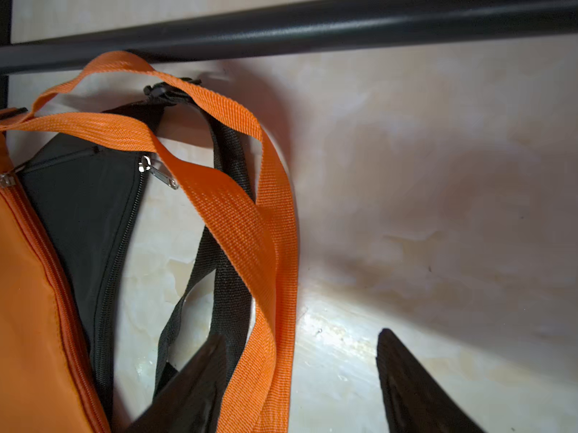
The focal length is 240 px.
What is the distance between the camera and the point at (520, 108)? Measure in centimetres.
10.4cm
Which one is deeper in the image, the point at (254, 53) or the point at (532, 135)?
The point at (254, 53)
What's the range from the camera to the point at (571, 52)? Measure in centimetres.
9.7cm
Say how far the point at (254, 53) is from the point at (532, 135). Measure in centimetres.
15.0cm
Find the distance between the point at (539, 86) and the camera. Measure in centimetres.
10.2cm
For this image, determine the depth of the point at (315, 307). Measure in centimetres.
14.4cm
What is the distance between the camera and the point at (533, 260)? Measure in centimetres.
10.6cm
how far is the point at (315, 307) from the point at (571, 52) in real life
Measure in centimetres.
16.5cm
